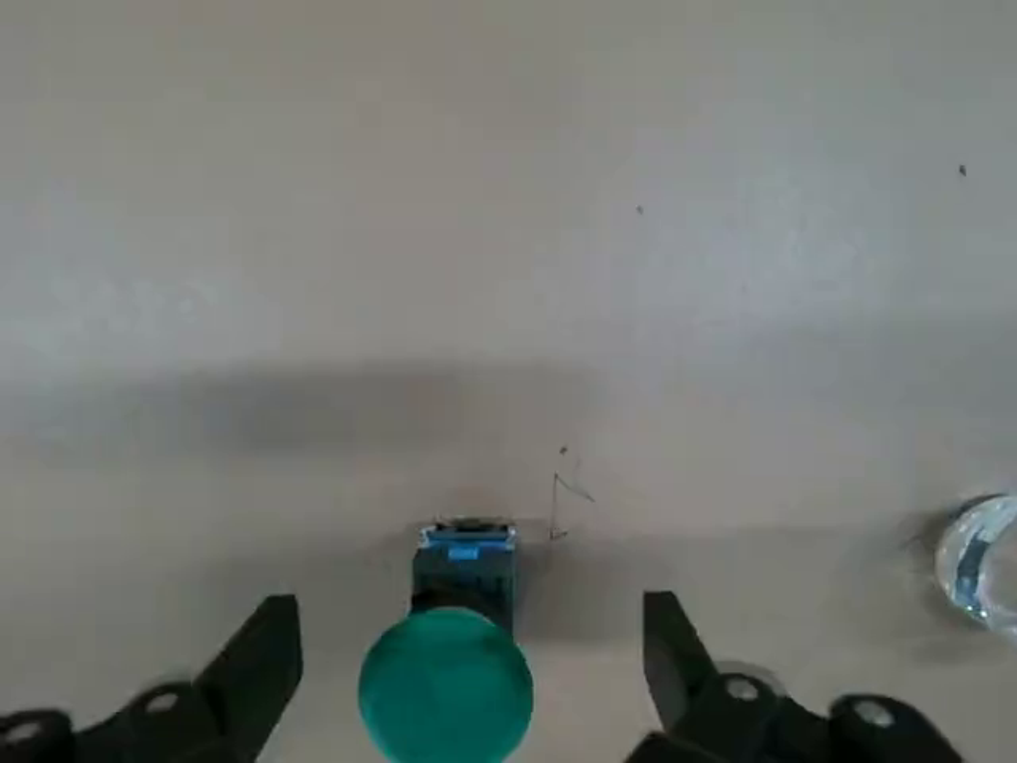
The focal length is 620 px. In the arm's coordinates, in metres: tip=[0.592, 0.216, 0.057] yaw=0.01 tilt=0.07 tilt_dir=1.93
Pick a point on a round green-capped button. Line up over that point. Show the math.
Round green-capped button: at (448, 684)
Going straight down, the gripper lands at: (476, 599)
Error right in the picture ≈ -0.004 m
Error up in the picture ≈ -0.005 m
Picture right, in the arm's axes = (cos(yaw), sin(yaw)) = (cos(0.01), sin(0.01)) = (1.000, 0.010)
Picture up, in the arm's axes = (-sin(yaw), cos(yaw)) = (-0.010, 1.000)
Move = error right × picture right + error up × picture up = -0.004 × (1.000, 0.010) + (-0.005) × (-0.010, 1.000) = (-0.004, -0.005) m
Goal = tip + move = (0.592, 0.216) + (-0.004, -0.005) = (0.588, 0.211) m
Distance to move = √((-0.004)² + (-0.005)²) = 0.006 m
Lined up already (within 0.02 m)? 0.006 < 0.02, so yes
